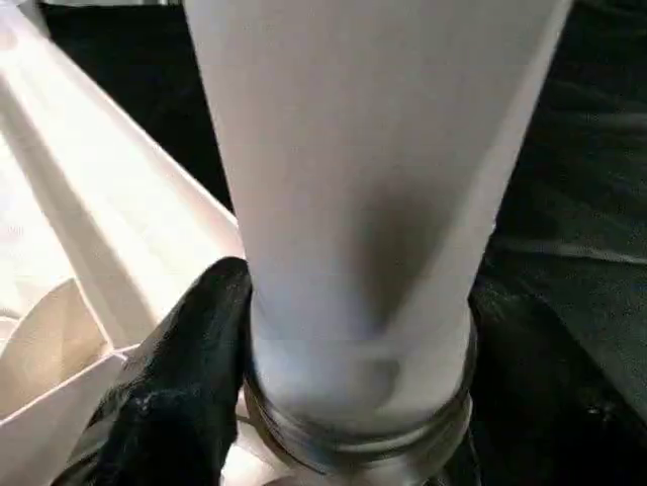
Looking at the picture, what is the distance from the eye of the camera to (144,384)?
6.2 cm

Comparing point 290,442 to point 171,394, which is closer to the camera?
point 171,394

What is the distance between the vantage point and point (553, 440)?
0.065 meters

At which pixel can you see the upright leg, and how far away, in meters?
(364,203), 0.049 meters

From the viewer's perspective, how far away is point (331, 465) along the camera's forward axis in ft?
0.268

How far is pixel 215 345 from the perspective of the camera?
7.1 centimetres

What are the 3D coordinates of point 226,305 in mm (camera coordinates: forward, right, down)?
(79, -19, 12)

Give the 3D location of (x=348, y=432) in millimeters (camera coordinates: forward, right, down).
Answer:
(79, 5, 37)

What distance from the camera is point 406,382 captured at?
73mm

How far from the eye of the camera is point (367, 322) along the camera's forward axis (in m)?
0.063

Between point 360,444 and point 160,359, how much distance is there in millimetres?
43

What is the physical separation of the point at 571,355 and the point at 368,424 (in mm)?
38

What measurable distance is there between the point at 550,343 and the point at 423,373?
2.2 centimetres

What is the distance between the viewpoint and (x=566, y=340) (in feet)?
0.226

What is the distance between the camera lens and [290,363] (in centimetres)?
7.5

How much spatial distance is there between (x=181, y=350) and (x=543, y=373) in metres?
0.061
